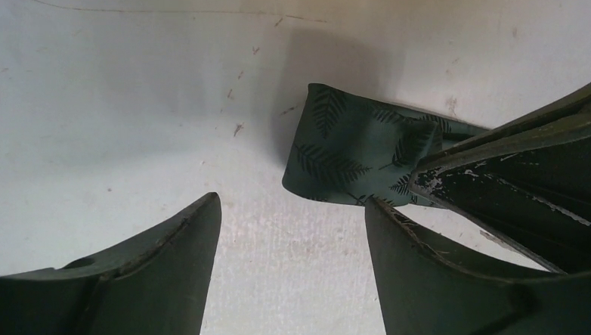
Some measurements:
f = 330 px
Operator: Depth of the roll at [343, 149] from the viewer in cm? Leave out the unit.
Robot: 15.5
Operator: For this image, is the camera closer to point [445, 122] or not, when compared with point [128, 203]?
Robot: no
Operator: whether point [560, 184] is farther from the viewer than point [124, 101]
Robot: no
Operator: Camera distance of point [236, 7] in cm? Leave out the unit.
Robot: 16.4
